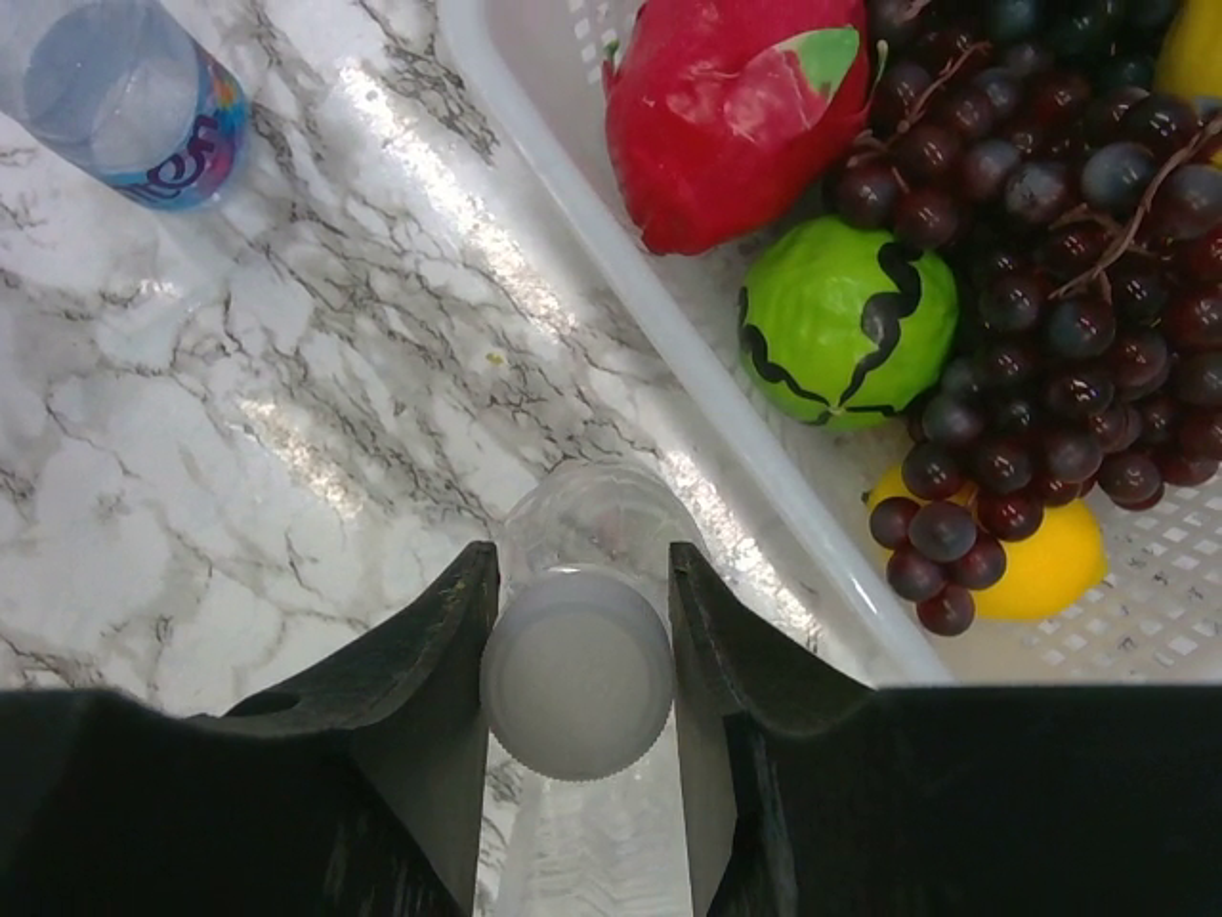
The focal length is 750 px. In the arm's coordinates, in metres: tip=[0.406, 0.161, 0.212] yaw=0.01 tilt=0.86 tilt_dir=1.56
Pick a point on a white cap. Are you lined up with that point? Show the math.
White cap: at (579, 669)
Where the gripper would land if it went straight down: (585, 561)
Gap right in the picture ~ 0.000 m
Gap up in the picture ~ -0.012 m
Picture right, in the arm's axes = (cos(yaw), sin(yaw)) = (cos(0.01), sin(0.01)) = (1.000, 0.010)
Picture up, in the arm's axes = (-sin(yaw), cos(yaw)) = (-0.010, 1.000)
Move = gap right * picture right + gap up * picture up = 0.000 * (1.000, 0.010) + (-0.012) * (-0.010, 1.000) = (0.000, -0.012) m
Goal = tip + move = (0.406, 0.161) + (0.000, -0.012) = (0.406, 0.149) m
Distance to move = sqrt(0.000**2 + (-0.012)**2) = 0.012 m
Lined up (within 0.02 m)? 0.012 < 0.02, so yes
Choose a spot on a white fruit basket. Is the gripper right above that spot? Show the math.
White fruit basket: at (527, 56)
Where the gripper would land if it went straight down: (585, 561)
Gap right in the picture ~ -0.020 m
Gap up in the picture ~ 0.160 m
Picture right, in the arm's axes = (cos(yaw), sin(yaw)) = (cos(0.01), sin(0.01)) = (1.000, 0.010)
Picture up, in the arm's axes = (-sin(yaw), cos(yaw)) = (-0.010, 1.000)
Move = gap right * picture right + gap up * picture up = -0.020 * (1.000, 0.010) + 0.160 * (-0.010, 1.000) = (-0.022, 0.160) m
Goal = tip + move = (0.406, 0.161) + (-0.022, 0.160) = (0.384, 0.321) m
Distance to move = sqrt((-0.022)**2 + 0.160**2) = 0.162 m
Lined up (within 0.02 m)? 0.162 >= 0.02, so no
